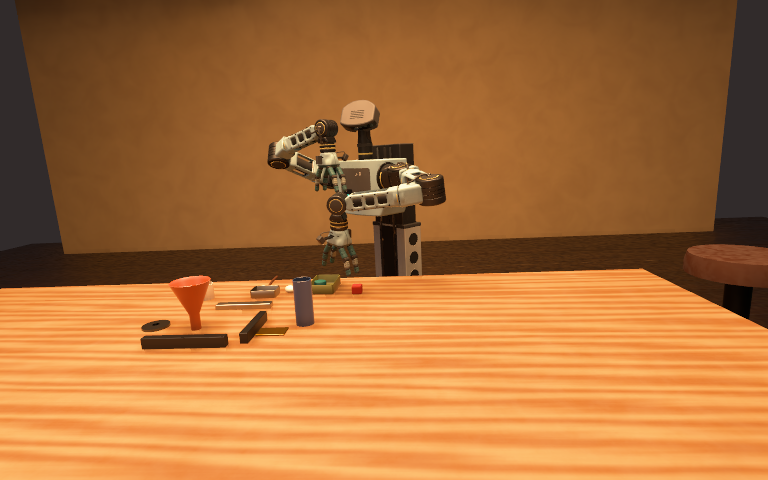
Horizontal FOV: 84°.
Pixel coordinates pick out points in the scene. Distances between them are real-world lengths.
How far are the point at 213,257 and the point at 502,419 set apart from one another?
17.905ft

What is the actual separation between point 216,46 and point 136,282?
3219mm

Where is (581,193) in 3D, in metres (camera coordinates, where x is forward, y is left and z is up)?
(5.782, -2.668, 0.628)

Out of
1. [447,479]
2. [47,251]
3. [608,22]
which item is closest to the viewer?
[447,479]

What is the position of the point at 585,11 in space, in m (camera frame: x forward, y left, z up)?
(5.346, -2.516, 2.853)

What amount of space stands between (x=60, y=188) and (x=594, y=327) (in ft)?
23.878

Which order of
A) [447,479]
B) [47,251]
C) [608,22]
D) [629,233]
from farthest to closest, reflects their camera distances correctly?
1. [47,251]
2. [629,233]
3. [608,22]
4. [447,479]

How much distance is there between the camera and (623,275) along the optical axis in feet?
5.008

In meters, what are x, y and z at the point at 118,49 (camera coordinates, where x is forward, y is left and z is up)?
(5.714, 3.544, 2.543)

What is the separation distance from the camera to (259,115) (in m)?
5.791

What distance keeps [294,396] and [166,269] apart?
192.18 inches

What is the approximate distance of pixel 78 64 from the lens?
5.778 meters

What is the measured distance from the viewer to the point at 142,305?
1446mm

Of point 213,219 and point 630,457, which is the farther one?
point 213,219

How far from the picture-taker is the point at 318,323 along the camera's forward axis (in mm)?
1215

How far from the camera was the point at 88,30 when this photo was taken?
18.653 feet

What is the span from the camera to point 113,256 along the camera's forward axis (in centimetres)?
598.6

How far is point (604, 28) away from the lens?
5.373 meters

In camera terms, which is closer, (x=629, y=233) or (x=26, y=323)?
(x=26, y=323)

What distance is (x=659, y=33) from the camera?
5.353 m

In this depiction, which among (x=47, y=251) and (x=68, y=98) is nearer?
(x=68, y=98)

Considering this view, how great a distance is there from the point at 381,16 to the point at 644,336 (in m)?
5.448

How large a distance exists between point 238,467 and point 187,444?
0.121 m
